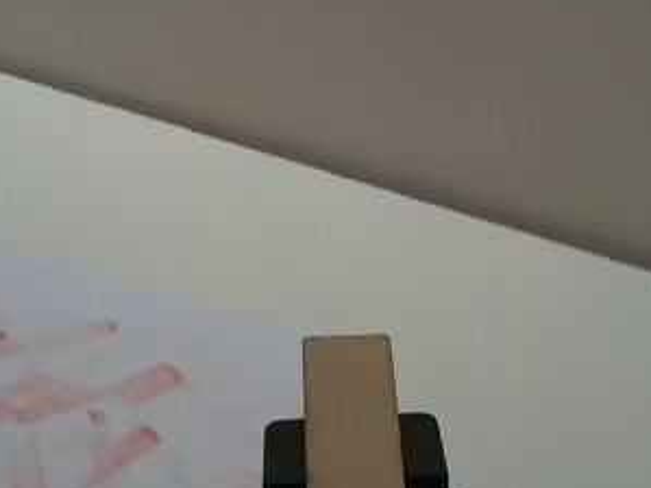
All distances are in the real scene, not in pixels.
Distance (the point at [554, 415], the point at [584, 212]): 10 centimeters
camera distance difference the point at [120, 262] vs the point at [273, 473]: 19 centimeters
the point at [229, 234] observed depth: 36 centimeters
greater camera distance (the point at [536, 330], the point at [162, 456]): The point at [536, 330]
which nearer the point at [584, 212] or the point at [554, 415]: The point at [554, 415]
